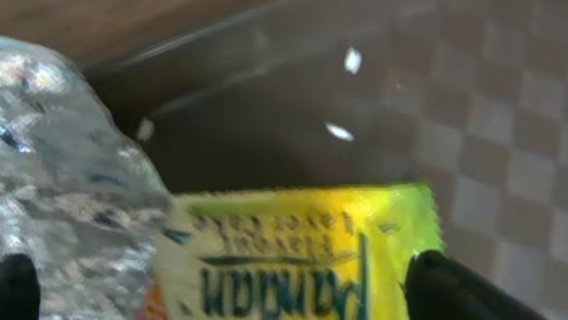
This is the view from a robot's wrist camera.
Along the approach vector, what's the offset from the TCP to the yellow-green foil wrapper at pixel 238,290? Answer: 0.7 inches
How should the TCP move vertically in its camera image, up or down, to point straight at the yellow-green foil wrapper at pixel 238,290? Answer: Down
